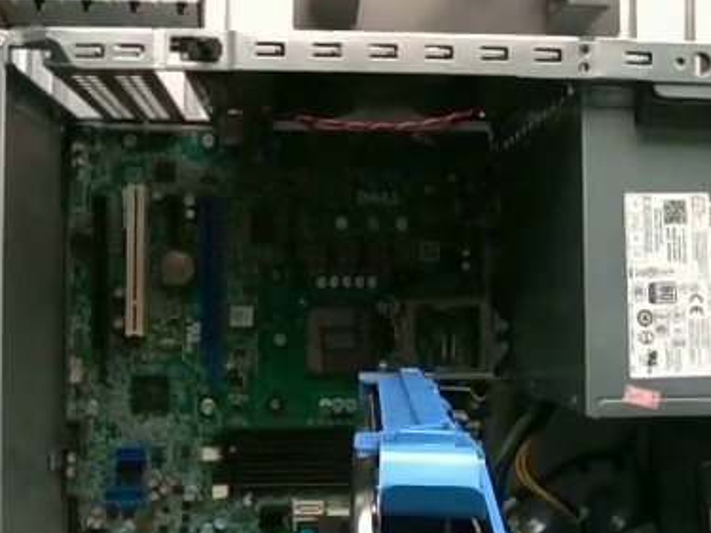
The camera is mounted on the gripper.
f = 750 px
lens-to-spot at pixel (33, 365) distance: 0.394m
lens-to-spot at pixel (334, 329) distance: 0.444m
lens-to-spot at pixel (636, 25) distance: 0.484m
